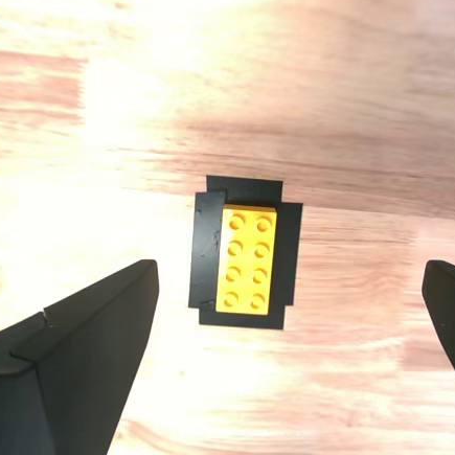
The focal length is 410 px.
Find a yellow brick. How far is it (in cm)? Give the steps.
Pixel: (249, 227)
Opposite edges: (242, 313), (250, 206)
Size in the image = √((250 - 242)² + (313 - 206)²) = 107 px
True size ≈ 6.7 cm
Depth = focal length · true size / size in the image = 410 · 6.7 / 107 = 25.7 cm
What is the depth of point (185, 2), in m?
0.251
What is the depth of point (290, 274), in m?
0.278
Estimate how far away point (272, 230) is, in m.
0.254
